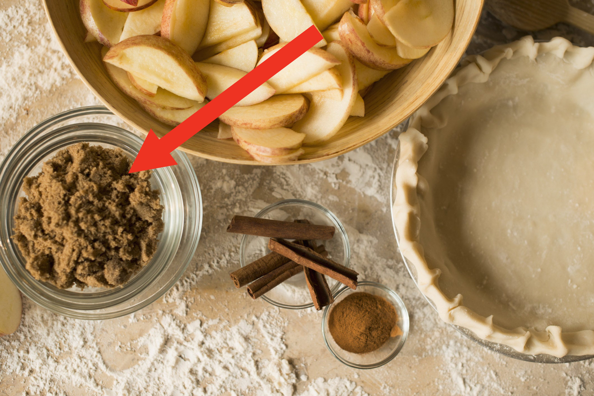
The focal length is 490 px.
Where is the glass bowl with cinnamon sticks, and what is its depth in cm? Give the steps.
Position in the image: (295, 277)
Opposite edges: (284, 307), (306, 200)
Apparent span = sqrt((306 - 284)^2 + (307 - 200)^2) = 109 px
Physical span ≈ 8.8 cm
Distance = focal length * physical span / apparent span = 490 * 8.8 / 109 = 39.6 cm
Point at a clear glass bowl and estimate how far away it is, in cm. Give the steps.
Position in the image: (297, 282)
Opposite edges: (281, 307), (309, 201)
Apparent span = sqrt((309 - 281)^2 + (307 - 201)^2) = 110 px
Physical span ≈ 8.8 cm
Distance = focal length * physical span / apparent span = 490 * 8.8 / 110 = 39.2 cm
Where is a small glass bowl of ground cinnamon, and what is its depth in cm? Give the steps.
Position in the image: (365, 325)
Opposite edges: (332, 354), (398, 296)
Apparent span = sqrt((398 - 332)^2 + (354 - 296)^2) = 88 px
Physical span ≈ 7.0 cm
Distance = focal length * physical span / apparent span = 490 * 7.0 / 88 = 39.0 cm
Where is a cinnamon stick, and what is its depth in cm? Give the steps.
Position in the image: (279, 229)
Opposite edges: (229, 224), (334, 232)
Apparent span = sqrt((334 - 229)^2 + (232 - 224)^2) = 105 px
Physical span ≈ 8.0 cm
Distance = focal length * physical span / apparent span = 490 * 8.0 / 105 = 37.3 cm
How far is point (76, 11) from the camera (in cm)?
31.7
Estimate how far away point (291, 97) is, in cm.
31.4
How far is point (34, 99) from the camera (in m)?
0.39
